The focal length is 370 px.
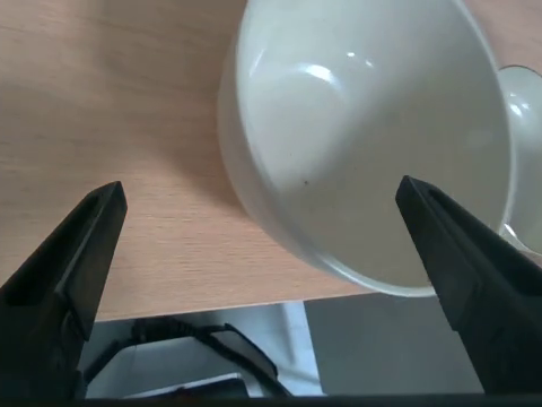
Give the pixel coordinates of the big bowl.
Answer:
(361,135)

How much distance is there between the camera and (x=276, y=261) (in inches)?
9.29

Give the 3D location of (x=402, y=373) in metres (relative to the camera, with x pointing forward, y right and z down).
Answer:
(0.759, 0.263, 0.344)

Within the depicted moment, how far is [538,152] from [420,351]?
504mm

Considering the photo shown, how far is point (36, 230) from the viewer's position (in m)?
0.169

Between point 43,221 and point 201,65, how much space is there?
0.403 feet

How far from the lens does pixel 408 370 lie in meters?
0.745

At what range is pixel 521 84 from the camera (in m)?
0.320

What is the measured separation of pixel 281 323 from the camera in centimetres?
107.2

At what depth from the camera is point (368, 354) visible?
83.1 cm

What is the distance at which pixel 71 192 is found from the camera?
6.96 inches

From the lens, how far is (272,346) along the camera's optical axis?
1045 mm

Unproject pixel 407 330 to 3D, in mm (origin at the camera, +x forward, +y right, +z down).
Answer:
(738, 263, 249)
